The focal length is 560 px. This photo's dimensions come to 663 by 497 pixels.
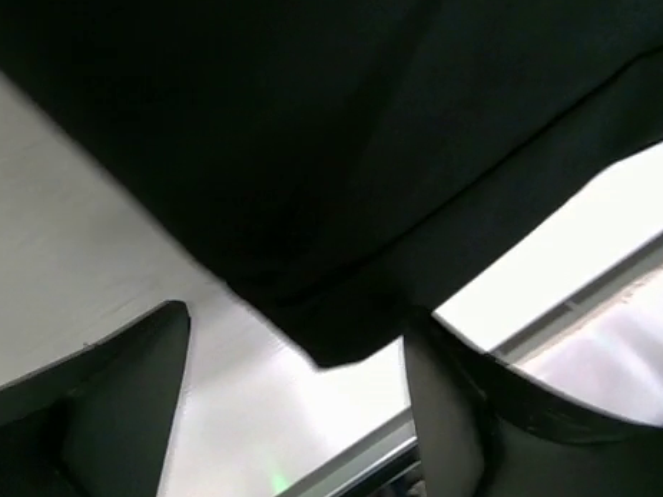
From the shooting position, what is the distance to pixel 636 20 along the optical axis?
0.553 feet

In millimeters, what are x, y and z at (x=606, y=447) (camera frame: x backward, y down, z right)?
(-43, 15, 21)

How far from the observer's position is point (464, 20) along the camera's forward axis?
14.1 cm

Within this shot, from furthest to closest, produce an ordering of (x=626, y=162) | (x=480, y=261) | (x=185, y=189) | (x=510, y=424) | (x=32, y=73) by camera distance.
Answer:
(x=626, y=162), (x=480, y=261), (x=185, y=189), (x=32, y=73), (x=510, y=424)

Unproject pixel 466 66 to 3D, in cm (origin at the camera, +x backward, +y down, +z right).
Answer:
(-15.0, -4.8, 3.5)

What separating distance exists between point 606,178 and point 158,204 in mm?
192

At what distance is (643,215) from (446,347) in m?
0.223

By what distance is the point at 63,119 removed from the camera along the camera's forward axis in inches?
4.59

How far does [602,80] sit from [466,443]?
139mm

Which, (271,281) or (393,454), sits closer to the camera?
(271,281)

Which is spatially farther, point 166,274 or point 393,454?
point 393,454

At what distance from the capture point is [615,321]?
0.348 metres

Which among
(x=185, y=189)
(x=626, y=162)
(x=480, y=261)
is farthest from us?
(x=626, y=162)

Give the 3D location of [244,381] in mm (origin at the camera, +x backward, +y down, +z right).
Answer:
(-212, 51, -33)

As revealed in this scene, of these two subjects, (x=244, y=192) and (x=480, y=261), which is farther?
(x=480, y=261)

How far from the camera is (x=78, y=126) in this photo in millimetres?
119

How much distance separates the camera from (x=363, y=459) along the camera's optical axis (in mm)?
314

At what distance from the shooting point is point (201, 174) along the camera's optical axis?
138mm

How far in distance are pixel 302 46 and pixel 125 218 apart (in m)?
0.061

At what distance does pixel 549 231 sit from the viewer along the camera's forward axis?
0.249 meters

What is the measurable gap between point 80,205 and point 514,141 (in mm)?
125

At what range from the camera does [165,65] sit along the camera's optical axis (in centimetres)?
11.7
